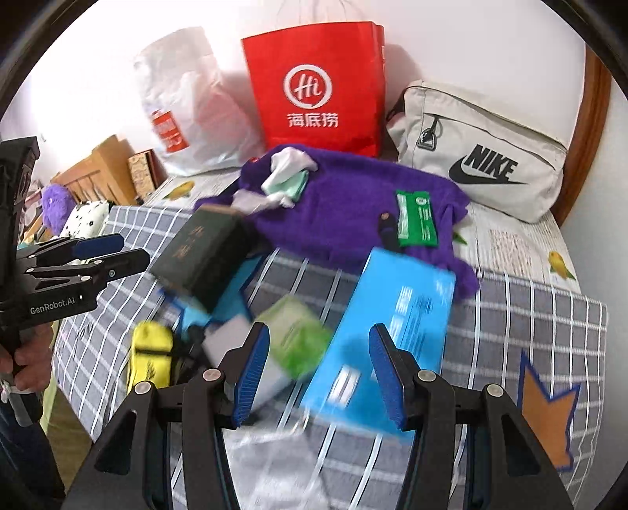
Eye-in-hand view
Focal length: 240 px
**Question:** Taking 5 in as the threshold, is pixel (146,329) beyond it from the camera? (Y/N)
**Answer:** Y

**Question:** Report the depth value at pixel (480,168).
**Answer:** Somewhere near 297 mm.

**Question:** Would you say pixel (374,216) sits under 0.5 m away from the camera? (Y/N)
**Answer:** Y

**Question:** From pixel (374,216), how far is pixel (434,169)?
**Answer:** Best guess: 141 mm.

